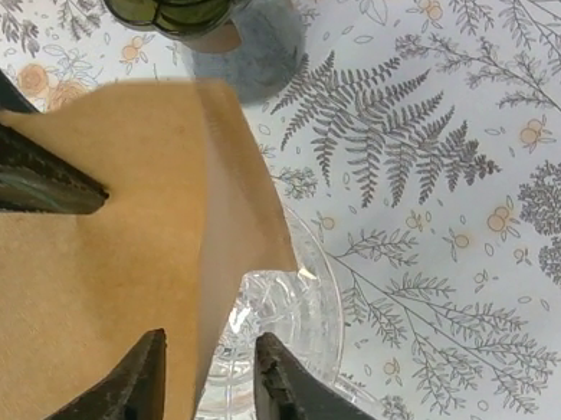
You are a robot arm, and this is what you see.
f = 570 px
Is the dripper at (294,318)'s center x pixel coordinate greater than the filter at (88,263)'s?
Yes
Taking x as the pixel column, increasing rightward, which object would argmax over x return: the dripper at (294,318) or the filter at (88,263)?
The dripper
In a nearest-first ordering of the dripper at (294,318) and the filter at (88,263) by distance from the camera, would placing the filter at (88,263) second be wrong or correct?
Wrong
